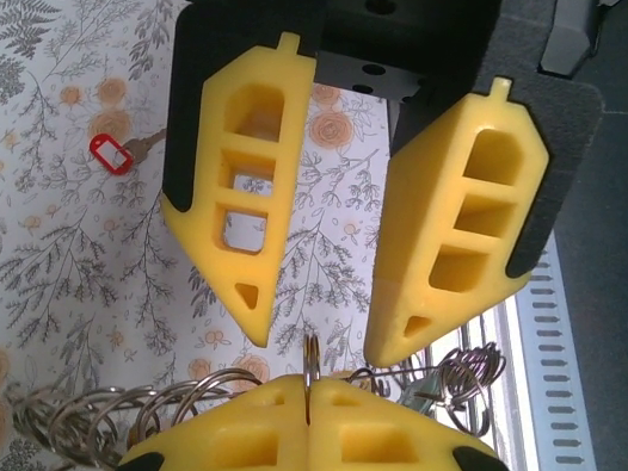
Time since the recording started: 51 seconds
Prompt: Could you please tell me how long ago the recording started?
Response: 51 seconds ago

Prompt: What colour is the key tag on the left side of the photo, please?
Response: The key tag is red with a white label area.

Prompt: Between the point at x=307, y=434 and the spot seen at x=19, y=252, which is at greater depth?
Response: spot seen at x=19, y=252

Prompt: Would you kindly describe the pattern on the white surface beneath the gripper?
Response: It has a botanical pattern of leafy sprigs and orange flowers.

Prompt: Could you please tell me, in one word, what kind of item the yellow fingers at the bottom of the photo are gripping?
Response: Ring

